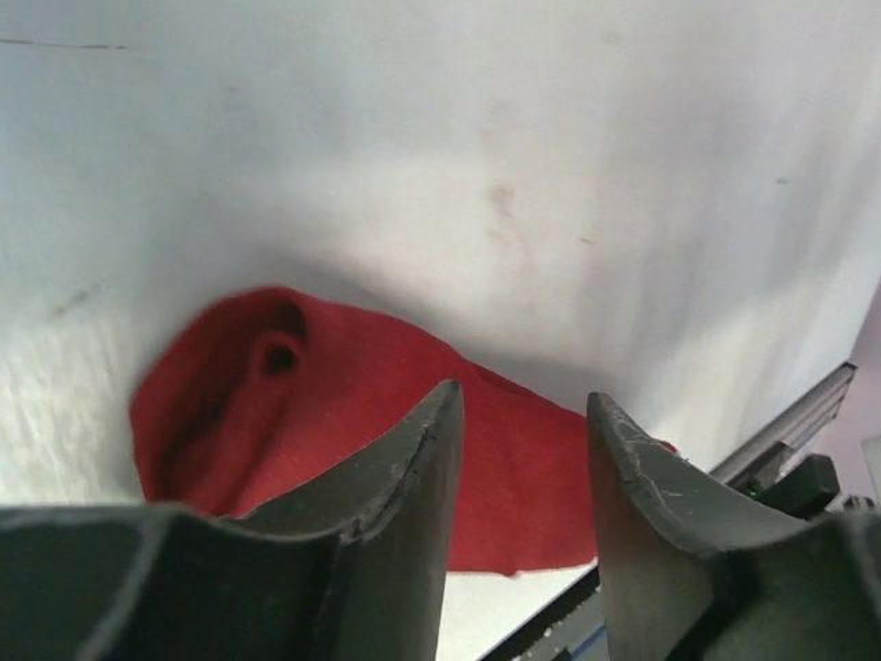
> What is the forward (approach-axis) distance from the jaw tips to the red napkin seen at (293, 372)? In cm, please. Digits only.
1.0
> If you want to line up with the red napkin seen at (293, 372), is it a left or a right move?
left
